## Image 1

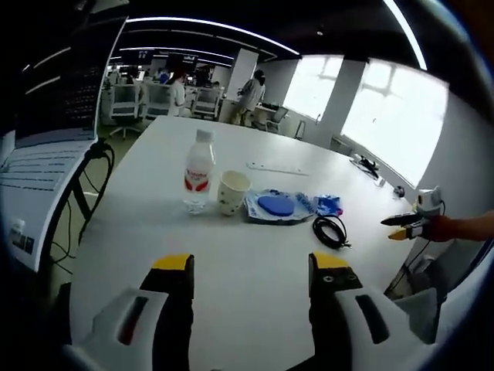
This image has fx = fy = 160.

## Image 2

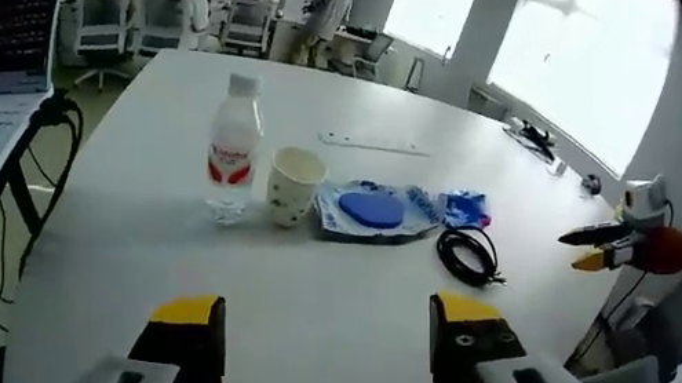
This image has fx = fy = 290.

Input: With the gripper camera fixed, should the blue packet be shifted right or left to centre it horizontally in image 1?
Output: left
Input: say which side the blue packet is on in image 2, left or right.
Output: right
